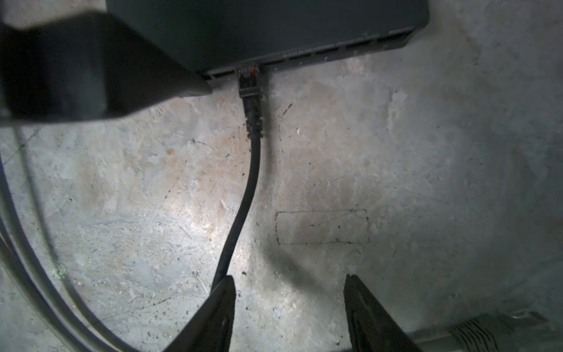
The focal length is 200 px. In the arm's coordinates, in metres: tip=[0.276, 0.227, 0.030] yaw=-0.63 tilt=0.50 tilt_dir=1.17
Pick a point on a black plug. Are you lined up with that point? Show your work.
Black plug: pixel (249, 82)
Spot straight below the gripper: (292, 262)
Offset right in the image ~ -0.020 m
Offset up in the image ~ 0.095 m
Image right, in the arm's axes = (cos(yaw), sin(yaw)) = (cos(-0.63), sin(-0.63)) = (0.808, -0.589)
Image up, in the arm's axes = (-sin(yaw), cos(yaw)) = (0.589, 0.808)
Move = offset right * image right + offset up * image up = -0.020 * (0.808, -0.589) + 0.095 * (0.589, 0.808) = (0.040, 0.089) m
New position = tip + move = (0.276, 0.227) + (0.040, 0.089) = (0.316, 0.316) m
Length of the move = sqrt(0.040**2 + 0.089**2) = 0.098 m
Lined up (within 0.02 m)? 0.098 >= 0.02, so no
